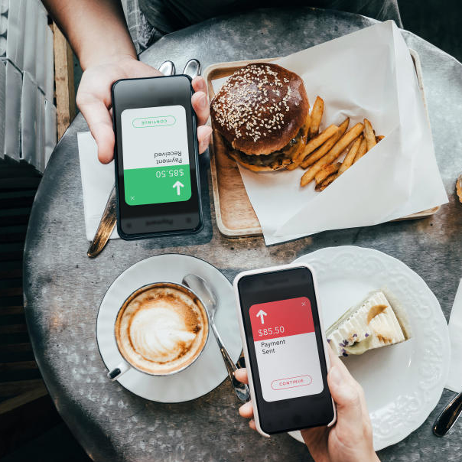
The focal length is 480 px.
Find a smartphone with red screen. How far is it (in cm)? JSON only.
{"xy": [284, 348], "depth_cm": 40.2}
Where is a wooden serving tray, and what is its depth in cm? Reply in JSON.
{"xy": [230, 176], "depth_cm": 53.1}
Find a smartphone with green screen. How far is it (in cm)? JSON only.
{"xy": [156, 157], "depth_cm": 44.7}
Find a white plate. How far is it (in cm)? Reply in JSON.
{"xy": [390, 366], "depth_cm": 47.8}
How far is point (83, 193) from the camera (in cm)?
51.4
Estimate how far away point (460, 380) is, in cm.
47.9
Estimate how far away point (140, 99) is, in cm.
45.7
